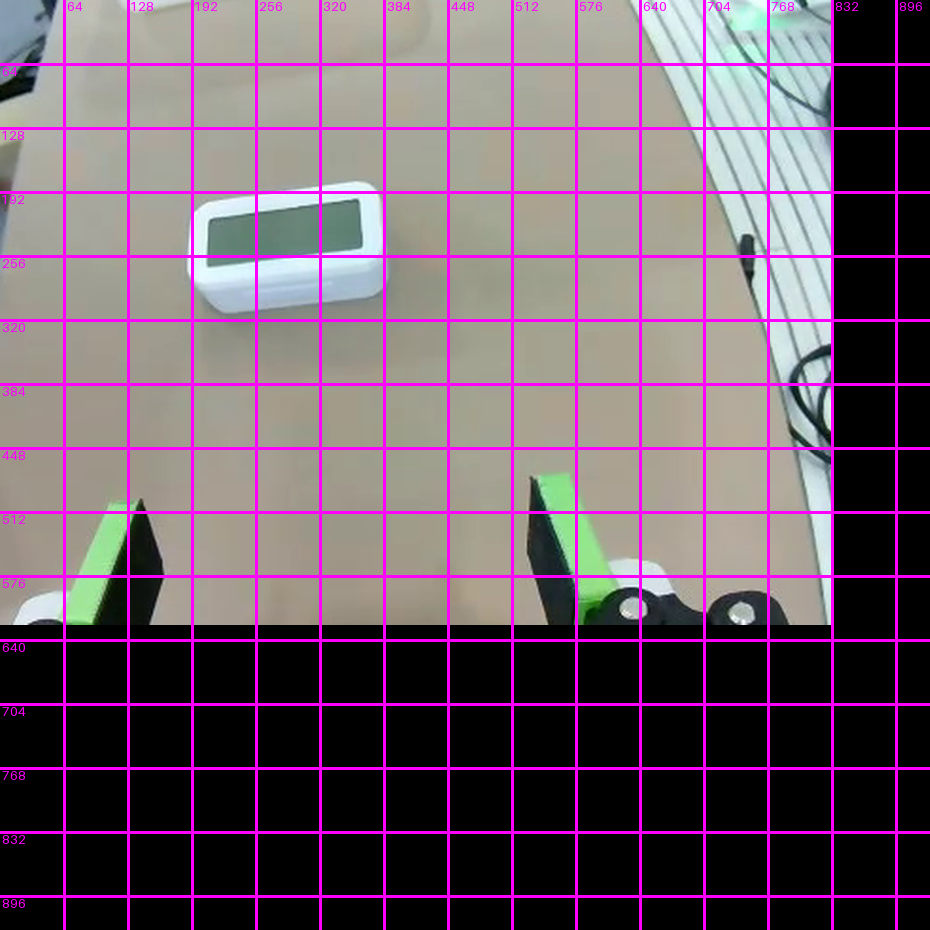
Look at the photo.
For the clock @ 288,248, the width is 8.0 cm.
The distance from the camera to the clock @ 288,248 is 46.1 cm.
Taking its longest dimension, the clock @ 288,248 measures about 13.6 cm.
